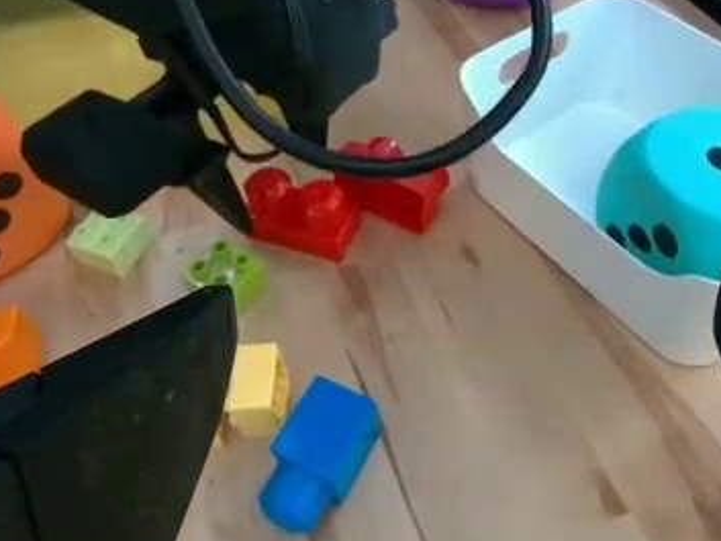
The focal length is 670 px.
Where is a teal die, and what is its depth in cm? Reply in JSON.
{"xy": [711, 197], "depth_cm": 29.1}
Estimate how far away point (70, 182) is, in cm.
25.6
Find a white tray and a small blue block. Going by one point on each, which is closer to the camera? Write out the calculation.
White tray: pixel (640, 68), depth ≈ 43.4 cm
Small blue block: pixel (331, 431), depth ≈ 28.1 cm
Compare the depths: 28.1 < 43.4
Answer: small blue block
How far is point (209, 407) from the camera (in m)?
0.094
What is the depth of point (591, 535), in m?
0.281
